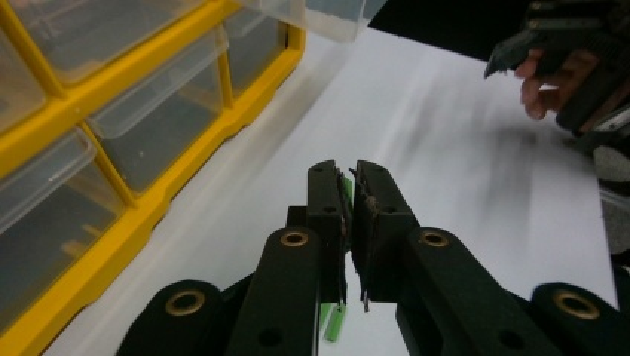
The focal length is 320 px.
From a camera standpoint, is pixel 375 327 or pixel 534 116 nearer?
pixel 375 327

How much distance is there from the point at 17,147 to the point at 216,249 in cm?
13.3

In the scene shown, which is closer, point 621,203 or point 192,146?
point 192,146

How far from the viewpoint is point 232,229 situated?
0.251 metres

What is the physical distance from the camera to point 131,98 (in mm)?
180

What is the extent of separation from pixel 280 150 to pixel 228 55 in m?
0.093

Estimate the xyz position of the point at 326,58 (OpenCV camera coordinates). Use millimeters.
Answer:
(14, -150, 402)

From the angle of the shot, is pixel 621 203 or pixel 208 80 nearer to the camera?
pixel 208 80

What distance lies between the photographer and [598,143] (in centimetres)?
20.4

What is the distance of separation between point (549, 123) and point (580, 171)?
6.8cm

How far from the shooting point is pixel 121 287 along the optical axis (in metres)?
0.217

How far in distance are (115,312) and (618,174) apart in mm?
1616

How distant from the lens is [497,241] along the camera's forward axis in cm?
26.6

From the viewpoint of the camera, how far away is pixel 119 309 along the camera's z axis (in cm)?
20.8

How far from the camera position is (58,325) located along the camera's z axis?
0.614ft

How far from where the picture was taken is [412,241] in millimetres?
71

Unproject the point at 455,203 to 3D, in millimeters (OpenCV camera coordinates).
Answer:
(124, 23, 285)

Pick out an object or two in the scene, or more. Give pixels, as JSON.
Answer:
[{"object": "small green peg", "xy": [348, 190]}]
